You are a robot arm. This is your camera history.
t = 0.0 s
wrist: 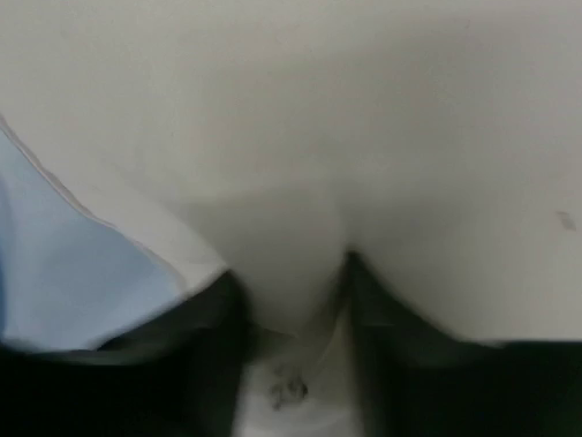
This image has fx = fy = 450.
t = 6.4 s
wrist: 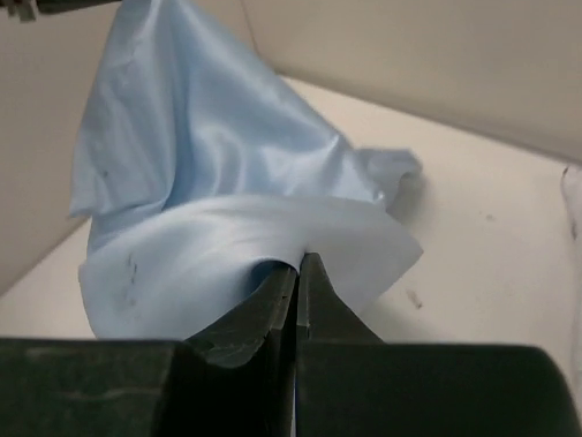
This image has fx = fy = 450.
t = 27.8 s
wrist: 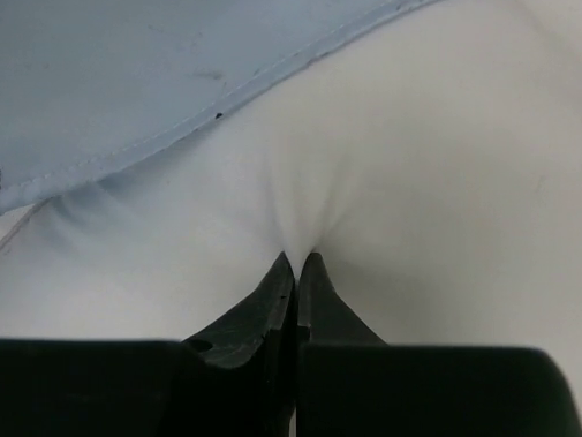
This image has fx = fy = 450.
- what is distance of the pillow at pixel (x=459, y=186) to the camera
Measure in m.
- 0.202 m
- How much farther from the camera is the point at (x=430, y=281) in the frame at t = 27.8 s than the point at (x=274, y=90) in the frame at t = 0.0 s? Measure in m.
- 0.070 m
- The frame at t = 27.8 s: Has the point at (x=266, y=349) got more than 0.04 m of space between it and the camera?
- yes
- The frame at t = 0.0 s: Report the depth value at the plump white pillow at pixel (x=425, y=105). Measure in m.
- 0.111 m
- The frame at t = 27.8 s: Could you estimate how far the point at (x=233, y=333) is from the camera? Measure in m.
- 0.083 m
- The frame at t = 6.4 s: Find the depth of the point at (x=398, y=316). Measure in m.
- 0.562 m
